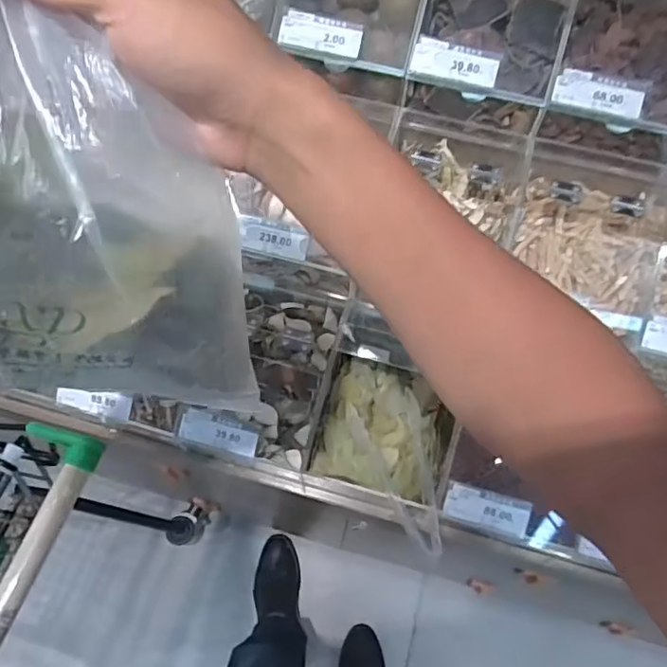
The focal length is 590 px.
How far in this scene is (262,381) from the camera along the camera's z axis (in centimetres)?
73.8

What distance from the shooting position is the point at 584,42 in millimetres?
653

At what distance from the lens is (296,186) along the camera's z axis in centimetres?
25.9

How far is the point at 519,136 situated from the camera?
71.9cm

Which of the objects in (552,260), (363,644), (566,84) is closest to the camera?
(566,84)

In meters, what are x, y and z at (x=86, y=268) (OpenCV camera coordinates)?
(-0.103, -0.027, 0.246)

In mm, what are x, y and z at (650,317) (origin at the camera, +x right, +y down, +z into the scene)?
(352, -17, 653)

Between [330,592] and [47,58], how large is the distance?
1415 mm

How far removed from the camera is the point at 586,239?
0.719 meters

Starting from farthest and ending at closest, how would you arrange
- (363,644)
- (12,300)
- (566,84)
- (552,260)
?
(363,644) > (552,260) > (566,84) > (12,300)

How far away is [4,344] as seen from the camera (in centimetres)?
26.2

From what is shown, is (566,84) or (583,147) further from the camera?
(583,147)

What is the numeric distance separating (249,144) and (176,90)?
3.7 cm

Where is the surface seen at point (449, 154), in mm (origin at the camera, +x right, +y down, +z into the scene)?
(144, -222, 731)

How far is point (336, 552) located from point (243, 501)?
26.3 cm

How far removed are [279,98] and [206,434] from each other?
0.563 meters

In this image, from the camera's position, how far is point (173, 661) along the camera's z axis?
1325 millimetres

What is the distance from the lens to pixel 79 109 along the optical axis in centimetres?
22.7

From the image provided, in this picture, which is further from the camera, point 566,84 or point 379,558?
point 379,558

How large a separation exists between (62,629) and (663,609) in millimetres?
1456

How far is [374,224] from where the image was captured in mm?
256

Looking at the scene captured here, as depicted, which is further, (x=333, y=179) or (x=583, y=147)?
(x=583, y=147)

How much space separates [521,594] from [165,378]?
1186mm
